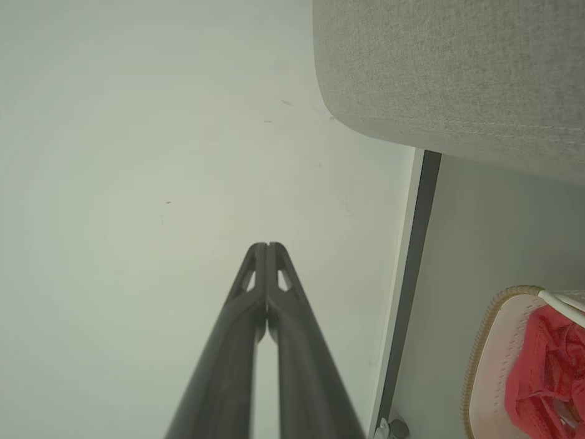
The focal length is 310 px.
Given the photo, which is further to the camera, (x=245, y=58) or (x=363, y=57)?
(x=245, y=58)

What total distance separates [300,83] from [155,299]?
0.55 meters

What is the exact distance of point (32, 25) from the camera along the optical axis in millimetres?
459

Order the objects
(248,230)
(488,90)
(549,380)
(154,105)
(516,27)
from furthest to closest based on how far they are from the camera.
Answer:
(248,230) > (154,105) > (549,380) > (488,90) > (516,27)

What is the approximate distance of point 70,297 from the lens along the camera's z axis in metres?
0.63

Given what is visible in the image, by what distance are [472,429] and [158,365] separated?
0.70 metres

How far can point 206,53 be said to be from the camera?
523 millimetres

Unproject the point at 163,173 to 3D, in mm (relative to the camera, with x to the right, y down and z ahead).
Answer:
(-248, -88, 581)

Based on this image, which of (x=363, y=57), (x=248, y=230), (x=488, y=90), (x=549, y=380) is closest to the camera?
(x=488, y=90)

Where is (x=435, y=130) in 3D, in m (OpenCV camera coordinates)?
(0.104, -0.065, 0.228)

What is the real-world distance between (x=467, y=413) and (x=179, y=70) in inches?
28.61

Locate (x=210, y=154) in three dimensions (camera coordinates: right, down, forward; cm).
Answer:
(-15.8, -12.4, 58.4)

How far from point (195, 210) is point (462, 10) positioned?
54.9cm

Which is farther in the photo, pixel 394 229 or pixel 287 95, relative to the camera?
pixel 394 229

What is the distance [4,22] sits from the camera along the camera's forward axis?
0.45m

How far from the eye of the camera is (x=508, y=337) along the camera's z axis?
1.341 ft

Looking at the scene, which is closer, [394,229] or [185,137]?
[185,137]

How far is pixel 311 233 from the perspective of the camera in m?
0.69

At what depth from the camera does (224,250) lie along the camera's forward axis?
2.174ft

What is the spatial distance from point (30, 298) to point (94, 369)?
24.3 centimetres

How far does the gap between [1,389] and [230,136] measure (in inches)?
34.10

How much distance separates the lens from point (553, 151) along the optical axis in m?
0.15

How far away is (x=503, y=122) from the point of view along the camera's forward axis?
165 mm
